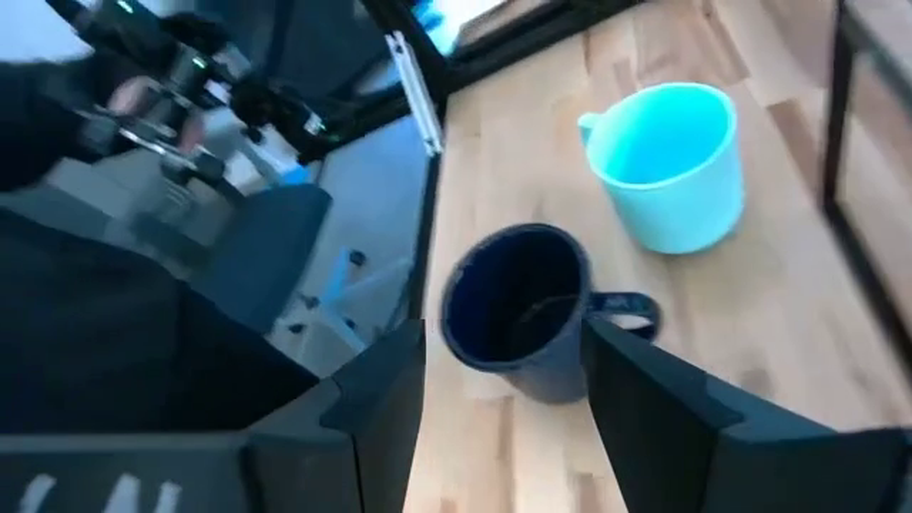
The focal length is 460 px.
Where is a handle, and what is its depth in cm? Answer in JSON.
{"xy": [616, 304], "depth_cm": 27.3}
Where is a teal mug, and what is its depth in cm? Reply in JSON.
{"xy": [660, 141], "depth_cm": 32.9}
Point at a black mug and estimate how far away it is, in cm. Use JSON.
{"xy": [520, 298], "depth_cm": 35.7}
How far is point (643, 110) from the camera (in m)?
0.317
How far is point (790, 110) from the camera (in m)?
0.351
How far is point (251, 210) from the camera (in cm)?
151.2
